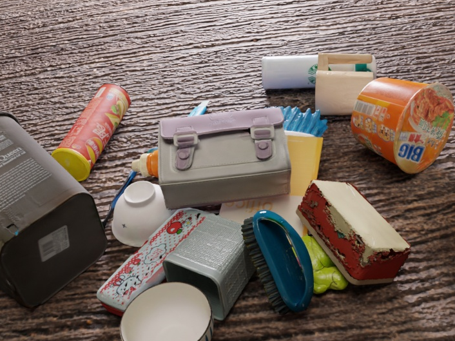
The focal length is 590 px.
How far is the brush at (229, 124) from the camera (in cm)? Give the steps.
Edge pixels: (161, 136), (327, 122)
True size parallel to the image plane ≈ 29.8 cm
Size in pixels = √((327 − 161)² + (136 − 122)²) = 167 px
Distance from the camera = focal length × true size / size in pixels = 590 × 29.8 / 167 = 105.3 cm
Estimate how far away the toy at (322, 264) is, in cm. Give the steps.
Edge pixels: (308, 235), (320, 294)
True size parallel to the image plane ≈ 8.6 cm
Size in pixels = √((320 − 308)² + (294 − 235)²) = 60 px
Distance from the camera = focal length × true size / size in pixels = 590 × 8.6 / 60 = 84.6 cm
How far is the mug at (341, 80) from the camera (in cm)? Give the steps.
Edge pixels: (345, 53), (345, 115)
True size parallel to the image plane ≈ 11.5 cm
Size in pixels = 115 − 53 = 62 px
Distance from the camera = focal length × true size / size in pixels = 590 × 11.5 / 62 = 109.4 cm
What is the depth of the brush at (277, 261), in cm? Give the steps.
Edge pixels: (260, 210), (302, 311)
True size parallel to the image plane ≈ 14.4 cm
Size in pixels = √((302 − 260)² + (311 − 210)²) = 109 px
Distance from the camera = focal length × true size / size in pixels = 590 × 14.4 / 109 = 77.9 cm
